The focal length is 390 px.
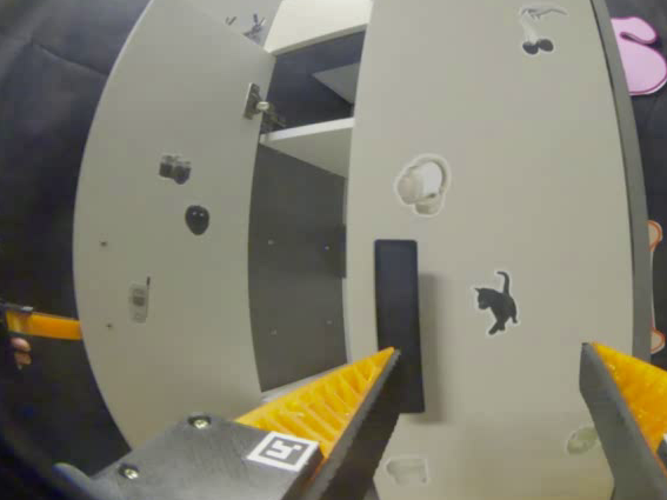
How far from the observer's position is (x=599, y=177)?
27.1cm

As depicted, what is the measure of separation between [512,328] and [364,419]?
244mm

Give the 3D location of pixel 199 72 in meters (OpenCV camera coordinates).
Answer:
(-0.200, -0.240, 0.428)

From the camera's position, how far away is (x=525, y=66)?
289 mm

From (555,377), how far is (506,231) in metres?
0.168

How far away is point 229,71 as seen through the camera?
47.2cm

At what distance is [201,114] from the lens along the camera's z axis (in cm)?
44.7

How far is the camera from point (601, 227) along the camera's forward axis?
27.3cm

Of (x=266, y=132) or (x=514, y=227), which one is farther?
(x=266, y=132)

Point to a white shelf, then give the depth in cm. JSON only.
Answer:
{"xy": [308, 139], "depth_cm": 54.6}

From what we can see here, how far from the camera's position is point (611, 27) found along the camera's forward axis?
261mm

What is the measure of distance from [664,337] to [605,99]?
22.61 inches

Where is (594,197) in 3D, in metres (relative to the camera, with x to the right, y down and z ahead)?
(0.231, -0.050, 0.274)

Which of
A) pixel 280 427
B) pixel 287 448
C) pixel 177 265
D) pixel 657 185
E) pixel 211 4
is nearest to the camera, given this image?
pixel 287 448

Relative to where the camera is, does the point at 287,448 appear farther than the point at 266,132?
No

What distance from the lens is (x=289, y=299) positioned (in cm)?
63.7

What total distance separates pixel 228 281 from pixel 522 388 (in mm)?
385

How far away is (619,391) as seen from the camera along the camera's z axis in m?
0.093
